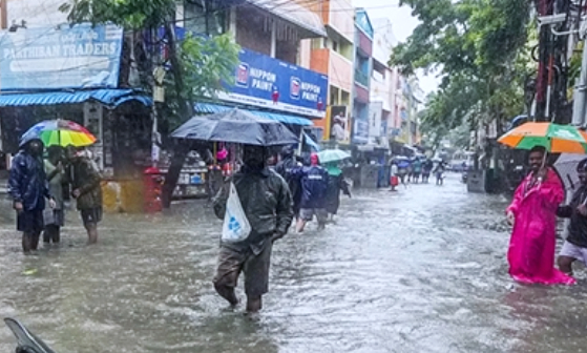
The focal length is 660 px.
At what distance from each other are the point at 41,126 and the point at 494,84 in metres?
18.9

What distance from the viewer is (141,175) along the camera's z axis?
15.5 m

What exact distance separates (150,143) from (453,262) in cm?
920

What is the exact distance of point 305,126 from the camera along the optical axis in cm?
2490

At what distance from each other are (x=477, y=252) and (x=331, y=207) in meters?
4.16

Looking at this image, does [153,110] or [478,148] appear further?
[478,148]

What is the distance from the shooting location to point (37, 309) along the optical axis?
6.15 m

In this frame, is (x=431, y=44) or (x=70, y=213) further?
(x=431, y=44)

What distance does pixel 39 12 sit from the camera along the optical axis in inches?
693

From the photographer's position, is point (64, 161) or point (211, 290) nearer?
point (211, 290)

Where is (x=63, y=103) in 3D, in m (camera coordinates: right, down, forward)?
(-5.94, -1.88, 16.61)

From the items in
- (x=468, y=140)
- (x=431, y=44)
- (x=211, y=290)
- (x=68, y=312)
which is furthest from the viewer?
(x=468, y=140)

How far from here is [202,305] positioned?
6.64 metres

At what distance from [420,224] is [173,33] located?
23.8ft

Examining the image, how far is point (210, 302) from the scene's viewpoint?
678cm

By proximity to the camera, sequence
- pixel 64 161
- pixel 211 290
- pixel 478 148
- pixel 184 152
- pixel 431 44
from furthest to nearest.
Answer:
pixel 478 148
pixel 431 44
pixel 184 152
pixel 64 161
pixel 211 290

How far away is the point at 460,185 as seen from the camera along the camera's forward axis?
36241 millimetres

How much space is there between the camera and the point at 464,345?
18.7 feet

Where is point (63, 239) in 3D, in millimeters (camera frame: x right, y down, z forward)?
(-3869, 1037, 10602)

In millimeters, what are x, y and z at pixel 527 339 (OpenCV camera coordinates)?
(2038, 1455, 5976)

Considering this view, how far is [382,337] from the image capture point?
5781 millimetres

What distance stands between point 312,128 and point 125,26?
43.3 ft

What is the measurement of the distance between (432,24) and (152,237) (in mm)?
17652
